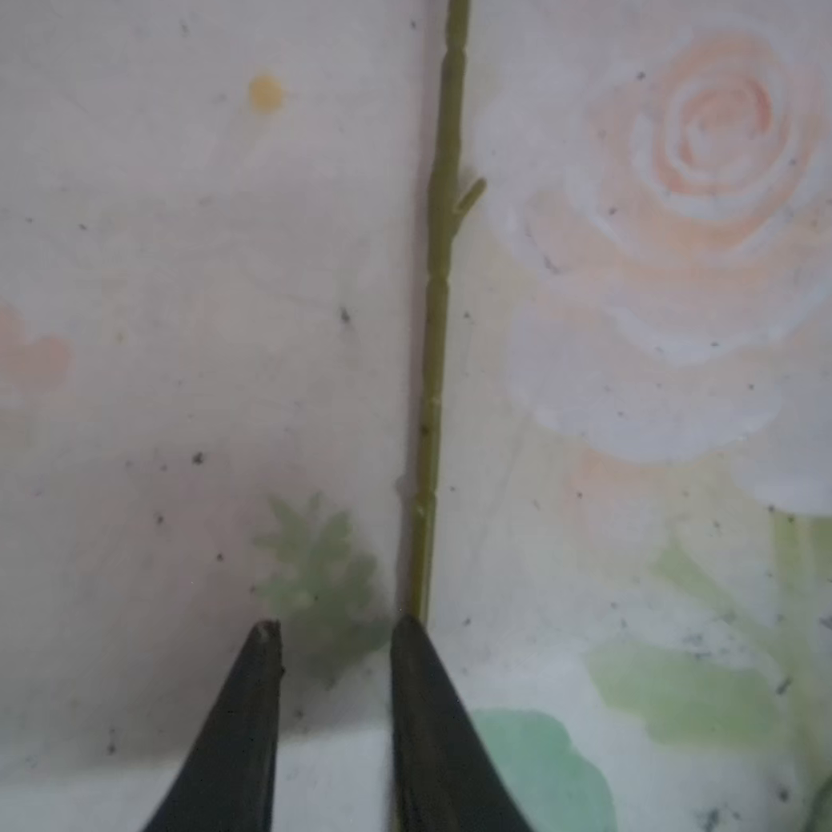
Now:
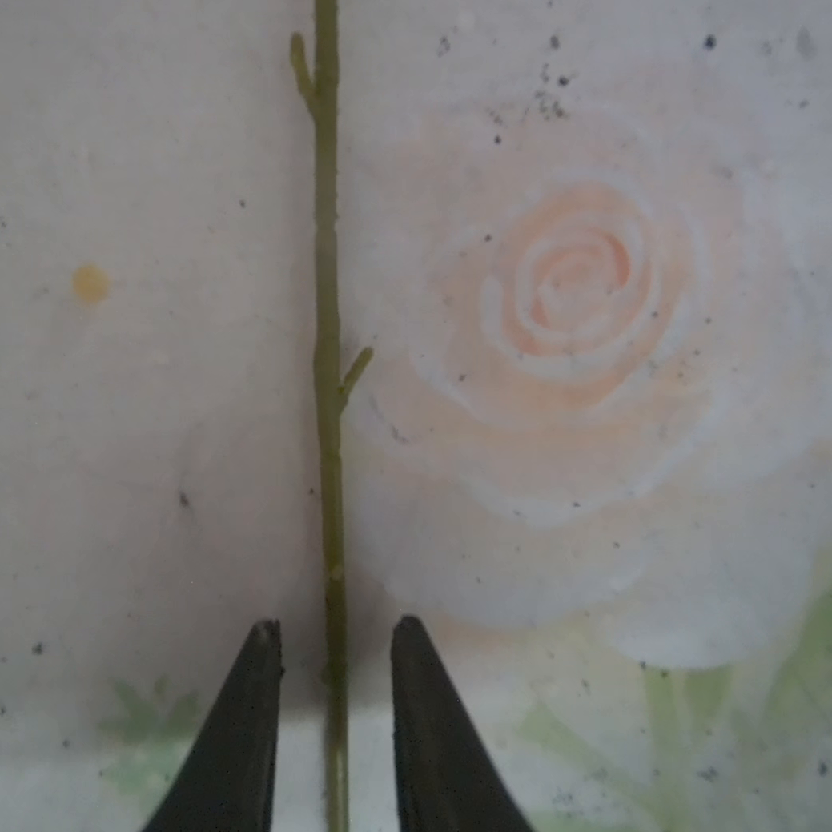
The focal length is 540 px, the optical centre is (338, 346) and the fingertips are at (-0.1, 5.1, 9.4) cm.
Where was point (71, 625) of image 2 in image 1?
[231, 436]
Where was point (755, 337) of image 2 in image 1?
out of view
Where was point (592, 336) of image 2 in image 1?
[734, 179]
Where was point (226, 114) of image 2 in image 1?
out of view
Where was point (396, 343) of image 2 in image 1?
[553, 172]
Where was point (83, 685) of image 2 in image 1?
[240, 499]
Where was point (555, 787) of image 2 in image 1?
[685, 627]
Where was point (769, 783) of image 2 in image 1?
out of view
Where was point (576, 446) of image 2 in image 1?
[716, 286]
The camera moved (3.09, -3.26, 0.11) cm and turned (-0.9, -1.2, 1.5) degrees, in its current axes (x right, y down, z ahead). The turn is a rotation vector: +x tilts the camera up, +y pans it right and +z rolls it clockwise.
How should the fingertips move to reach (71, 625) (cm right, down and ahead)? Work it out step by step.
In image 1: (231, 436)
Lens distortion: small
Without the rotation = (231, 436) rotated by (0.9, 1.2, -1.5) degrees = (245, 430)
Parallax in y = 430 - 625 = -195 px
Pixels from centre = 430 - 346 = 84 px
Depth = (focal length × move down - pixels from centre × move ahead) / parallax = (540 × (-3.26) - 84 × 0.11) / (-195) = (-1760.4 - 9.24) / (-195) = -1769.64 / (-195) = 9.1 cm
Right of the camera ≈ -4.5 cm
Down from the camera ≈ 4.4 cm
From the fingertips = (right, down, depth) - fingertips = (-4.5, 4.4, 9.1) - (-0.1, 5.1, 9.4) = (-4.4, -0.7, -0.3) cm
If I closed now, would that point be between the fingertips? maybe
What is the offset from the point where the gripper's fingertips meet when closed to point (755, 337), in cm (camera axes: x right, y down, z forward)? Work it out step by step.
In image 1: out of view, so can't triangulate
Depth by eye ≈ 10.5 cm
Right of the camera = (x - centre x) × depth / focal length = (755 - 338) × 10.5 / 540 = 8.1 cm
Down from the camera = (y - centre y) × depth / focal length = (337 - 346) × 10.5 / 540 = -0.2 cm
From the fingertips = (right, down, depth) - fingertips = (8.1, -0.2, 10.5) - (-0.1, 5.1, 9.4) = (8.2, -5.3, 1.1) cm
If I closed now, would that point be between the fingertips? no
